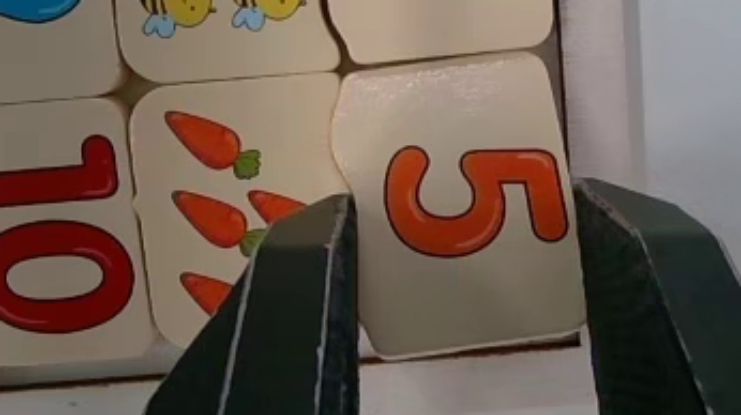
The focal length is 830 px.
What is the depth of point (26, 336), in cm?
11.4
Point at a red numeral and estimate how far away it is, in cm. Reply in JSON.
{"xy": [493, 167], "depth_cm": 10.5}
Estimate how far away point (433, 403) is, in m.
0.115
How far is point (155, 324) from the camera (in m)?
0.114
